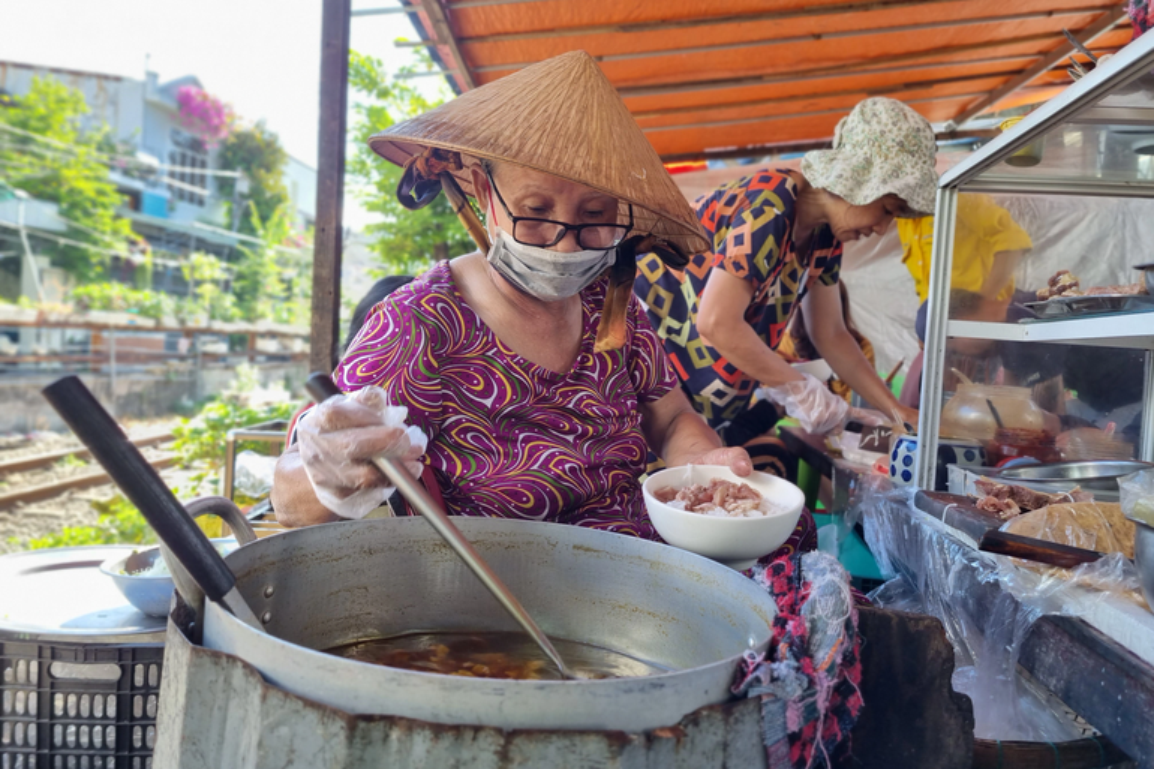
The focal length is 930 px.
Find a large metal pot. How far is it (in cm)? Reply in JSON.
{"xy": [451, 598], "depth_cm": 90.7}
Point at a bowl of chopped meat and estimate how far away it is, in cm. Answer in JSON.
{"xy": [723, 511], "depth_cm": 94.0}
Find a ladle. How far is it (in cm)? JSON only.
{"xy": [445, 529], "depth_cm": 72.1}
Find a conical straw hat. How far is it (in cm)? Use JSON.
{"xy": [555, 141], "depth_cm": 103.4}
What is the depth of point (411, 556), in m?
0.886
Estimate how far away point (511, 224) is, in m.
1.108
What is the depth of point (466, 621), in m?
0.919
